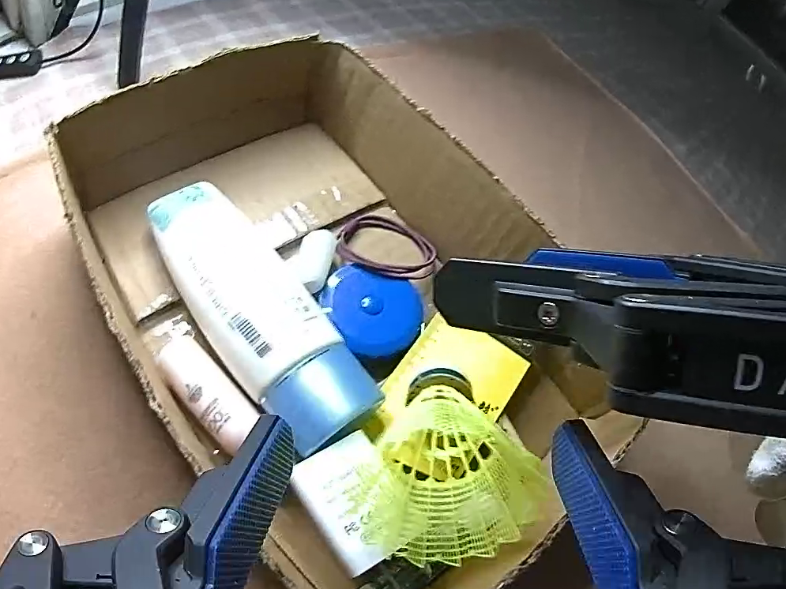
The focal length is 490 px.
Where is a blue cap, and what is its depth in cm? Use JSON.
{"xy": [326, 395], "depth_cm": 18.3}
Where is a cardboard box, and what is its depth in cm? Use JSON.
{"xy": [300, 132], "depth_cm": 29.1}
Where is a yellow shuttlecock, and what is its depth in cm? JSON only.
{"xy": [462, 488], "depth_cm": 16.8}
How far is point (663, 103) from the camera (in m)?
0.525
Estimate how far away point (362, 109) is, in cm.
26.2
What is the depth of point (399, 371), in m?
0.210
